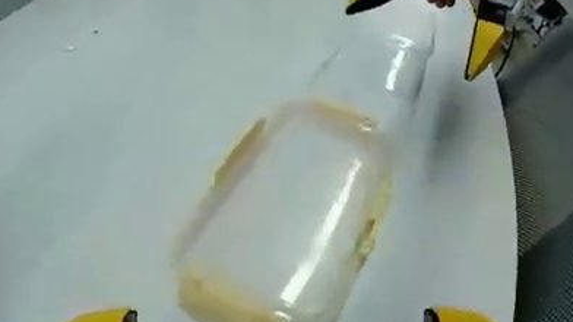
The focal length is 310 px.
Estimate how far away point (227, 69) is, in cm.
31.5
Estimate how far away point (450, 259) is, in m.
0.186
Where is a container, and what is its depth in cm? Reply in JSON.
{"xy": [274, 249], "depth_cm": 18.6}
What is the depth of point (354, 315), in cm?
16.1
